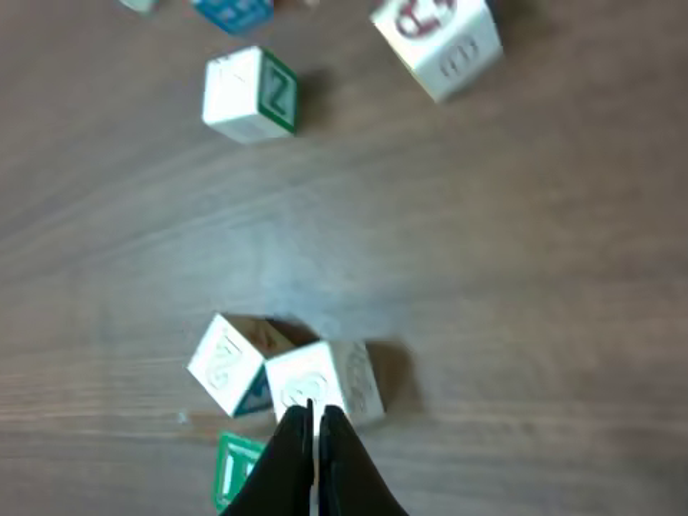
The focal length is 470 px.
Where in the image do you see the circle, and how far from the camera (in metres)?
(314,384), 0.161 metres

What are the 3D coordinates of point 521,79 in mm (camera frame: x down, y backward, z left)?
(-65, -173, -64)

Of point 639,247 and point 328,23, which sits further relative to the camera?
point 328,23

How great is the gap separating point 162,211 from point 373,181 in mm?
129

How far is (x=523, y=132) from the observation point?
0.557 ft

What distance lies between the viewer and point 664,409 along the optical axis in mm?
140

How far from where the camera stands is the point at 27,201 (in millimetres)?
328

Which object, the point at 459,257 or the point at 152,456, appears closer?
the point at 459,257

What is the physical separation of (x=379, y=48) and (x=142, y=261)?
0.169m

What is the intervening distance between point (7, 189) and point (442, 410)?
364mm

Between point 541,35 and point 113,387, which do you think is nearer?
point 541,35

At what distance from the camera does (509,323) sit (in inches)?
6.41

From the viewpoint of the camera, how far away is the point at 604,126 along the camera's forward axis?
15.8 centimetres

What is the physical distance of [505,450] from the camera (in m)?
0.158

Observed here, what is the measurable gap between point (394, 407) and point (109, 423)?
0.172 metres

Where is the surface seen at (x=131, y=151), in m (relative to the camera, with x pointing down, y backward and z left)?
(-0.065, -0.276, 0.130)

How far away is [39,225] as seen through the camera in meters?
0.315

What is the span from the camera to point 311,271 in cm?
20.4
